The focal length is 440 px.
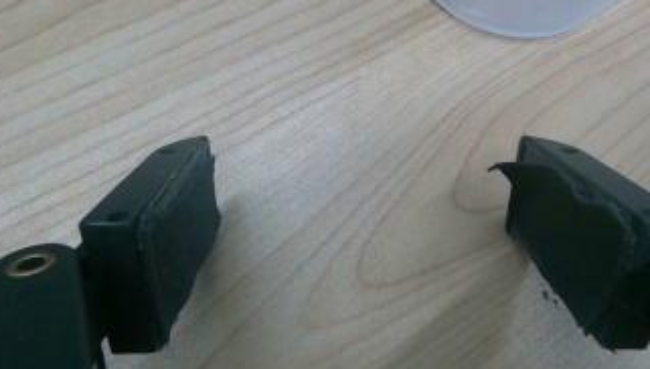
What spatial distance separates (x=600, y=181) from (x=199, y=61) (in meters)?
0.105

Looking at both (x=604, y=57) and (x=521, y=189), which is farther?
(x=604, y=57)

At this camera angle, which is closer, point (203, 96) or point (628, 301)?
point (628, 301)

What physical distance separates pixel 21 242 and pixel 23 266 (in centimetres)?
4.9

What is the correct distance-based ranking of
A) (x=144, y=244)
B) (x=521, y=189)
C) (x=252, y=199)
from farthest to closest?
(x=252, y=199)
(x=521, y=189)
(x=144, y=244)

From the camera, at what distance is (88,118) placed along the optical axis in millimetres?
119

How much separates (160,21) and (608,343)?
137mm

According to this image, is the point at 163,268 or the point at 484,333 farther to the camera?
the point at 484,333

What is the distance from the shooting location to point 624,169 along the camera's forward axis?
0.114 m

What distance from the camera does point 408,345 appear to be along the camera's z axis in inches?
3.79

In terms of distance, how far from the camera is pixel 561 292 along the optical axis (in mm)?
78

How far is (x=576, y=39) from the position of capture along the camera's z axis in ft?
0.430

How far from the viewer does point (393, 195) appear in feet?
0.363

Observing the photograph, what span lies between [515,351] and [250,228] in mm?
67

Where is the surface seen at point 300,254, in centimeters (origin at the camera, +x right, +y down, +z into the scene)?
(-0.6, 1.7, 10.5)

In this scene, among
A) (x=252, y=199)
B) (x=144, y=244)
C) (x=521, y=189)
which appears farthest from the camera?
(x=252, y=199)

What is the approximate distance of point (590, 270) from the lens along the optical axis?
0.231ft

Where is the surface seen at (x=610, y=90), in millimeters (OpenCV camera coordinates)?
(82, -27, 124)

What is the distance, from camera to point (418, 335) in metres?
0.097

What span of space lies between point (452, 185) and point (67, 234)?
95 mm

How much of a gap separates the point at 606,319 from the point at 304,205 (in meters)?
0.066

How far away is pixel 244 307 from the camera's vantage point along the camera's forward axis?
3.93 inches

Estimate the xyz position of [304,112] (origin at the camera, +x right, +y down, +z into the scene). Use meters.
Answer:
(-0.005, -0.020, 0.120)
